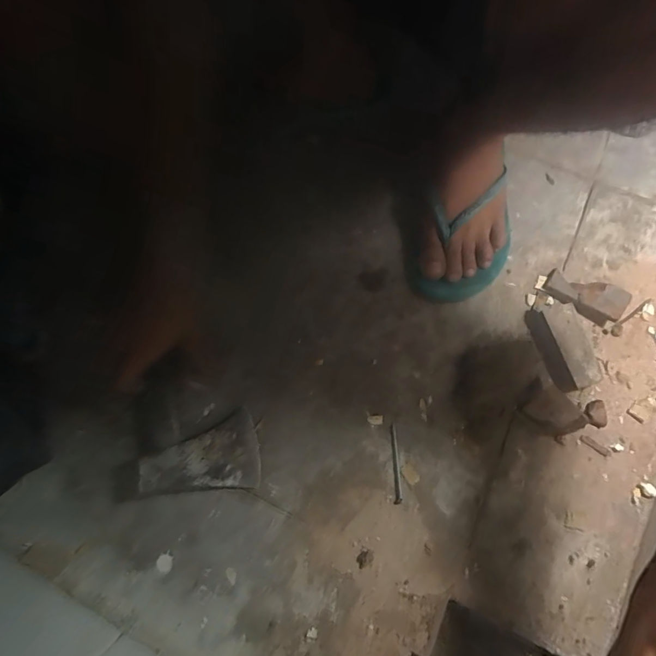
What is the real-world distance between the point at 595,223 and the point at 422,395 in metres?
0.306

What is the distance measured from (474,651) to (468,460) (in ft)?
0.571

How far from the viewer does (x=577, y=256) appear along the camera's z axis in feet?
1.526

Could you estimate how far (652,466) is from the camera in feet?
1.298

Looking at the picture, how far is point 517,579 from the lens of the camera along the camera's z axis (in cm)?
36.9

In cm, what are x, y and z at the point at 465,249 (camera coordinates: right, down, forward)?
(15.2, -8.7, 43.8)

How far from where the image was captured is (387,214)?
18.41 inches

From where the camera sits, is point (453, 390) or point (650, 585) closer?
point (650, 585)

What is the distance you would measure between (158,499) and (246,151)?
370mm

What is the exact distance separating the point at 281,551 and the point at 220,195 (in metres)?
0.363

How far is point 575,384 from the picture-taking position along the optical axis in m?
0.410

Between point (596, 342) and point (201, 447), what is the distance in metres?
0.433

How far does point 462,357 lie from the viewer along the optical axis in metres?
0.428

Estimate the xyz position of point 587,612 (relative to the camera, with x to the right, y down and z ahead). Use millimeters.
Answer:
(237, 260, 361)

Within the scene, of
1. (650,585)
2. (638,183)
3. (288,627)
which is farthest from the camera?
(638,183)

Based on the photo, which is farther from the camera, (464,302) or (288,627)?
(464,302)

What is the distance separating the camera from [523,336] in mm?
438

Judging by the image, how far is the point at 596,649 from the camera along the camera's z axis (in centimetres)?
35.4

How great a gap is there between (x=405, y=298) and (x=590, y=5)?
273 mm

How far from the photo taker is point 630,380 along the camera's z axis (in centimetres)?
41.9

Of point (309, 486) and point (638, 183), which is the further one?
point (638, 183)

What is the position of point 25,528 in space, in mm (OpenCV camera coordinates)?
(-287, 190, 375)

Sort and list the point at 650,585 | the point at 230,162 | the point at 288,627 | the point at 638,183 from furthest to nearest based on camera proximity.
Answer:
the point at 638,183
the point at 230,162
the point at 288,627
the point at 650,585
